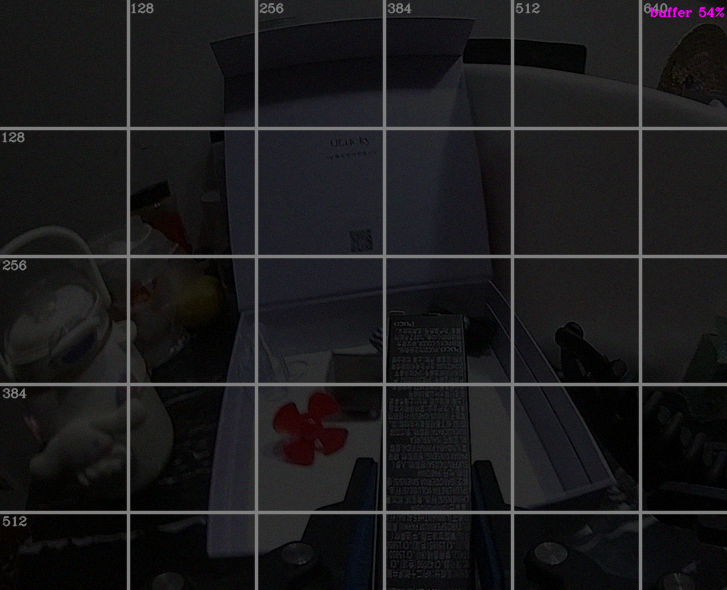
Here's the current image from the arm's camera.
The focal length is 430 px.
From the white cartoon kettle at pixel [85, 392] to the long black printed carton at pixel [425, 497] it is 225 mm.
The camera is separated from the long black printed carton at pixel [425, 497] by 101 mm.
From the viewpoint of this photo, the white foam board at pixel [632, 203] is 261 mm away.
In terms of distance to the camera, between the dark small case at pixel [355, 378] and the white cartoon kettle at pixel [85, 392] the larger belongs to the dark small case.
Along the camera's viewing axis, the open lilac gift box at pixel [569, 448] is 241 mm out.
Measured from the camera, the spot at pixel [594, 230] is 291 mm away.
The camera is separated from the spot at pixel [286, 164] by 363 mm.
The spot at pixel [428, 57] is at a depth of 367 mm.
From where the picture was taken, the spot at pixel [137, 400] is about 232 mm away.
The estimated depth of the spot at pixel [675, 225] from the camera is 246 mm.
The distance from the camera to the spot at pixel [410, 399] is 122 mm.
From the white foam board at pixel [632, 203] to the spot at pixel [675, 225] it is 36 mm.
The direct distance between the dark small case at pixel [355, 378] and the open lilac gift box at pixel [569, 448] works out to 158 mm.
